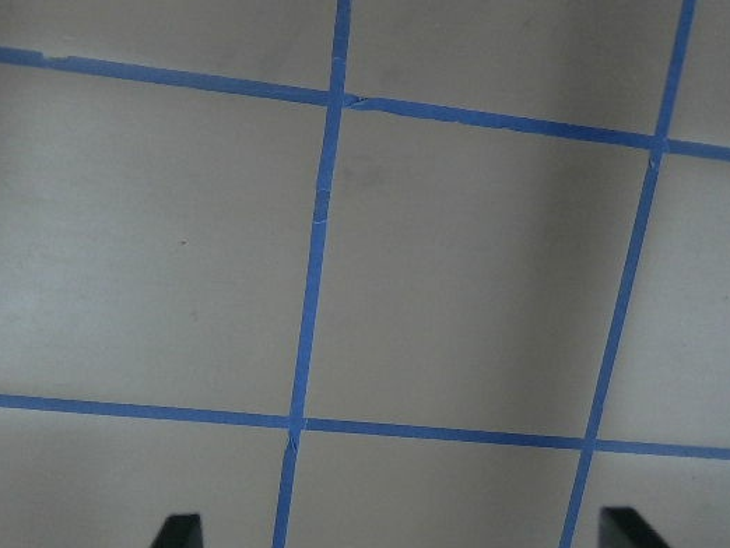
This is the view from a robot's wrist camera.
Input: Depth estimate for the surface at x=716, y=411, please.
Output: About 53.5 cm.
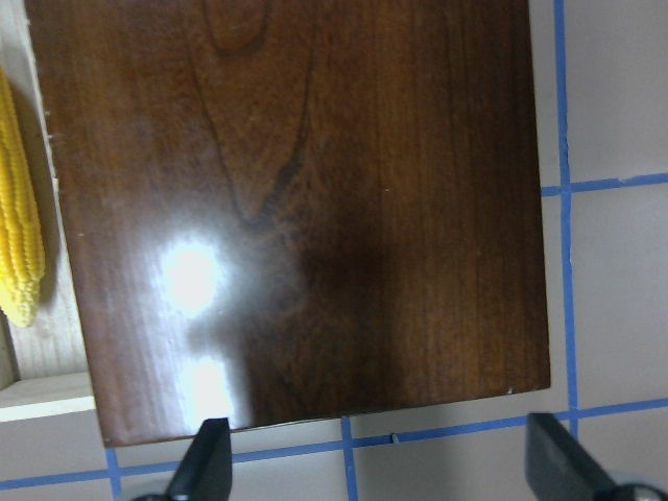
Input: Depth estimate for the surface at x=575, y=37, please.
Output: About 46.6 cm.
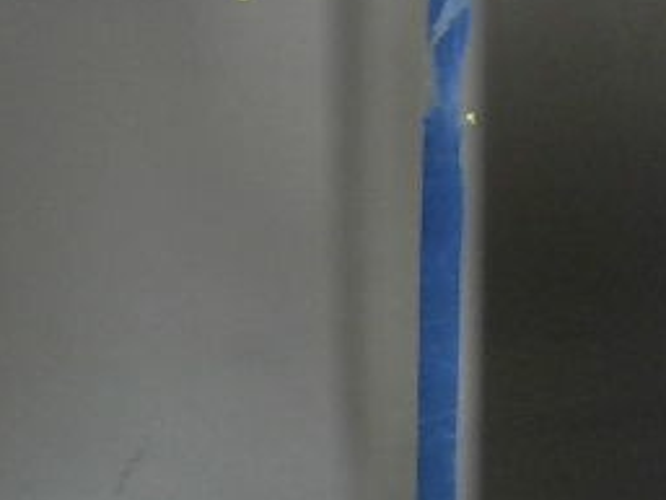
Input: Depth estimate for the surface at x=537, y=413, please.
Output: About 27.8 cm.
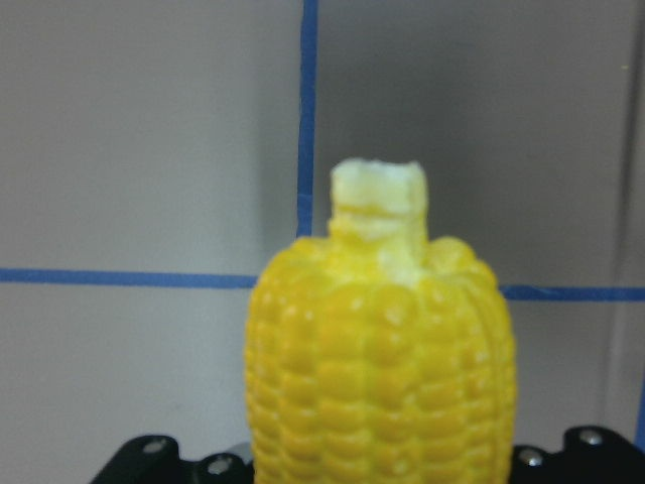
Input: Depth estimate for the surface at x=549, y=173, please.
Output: About 30.3 cm.
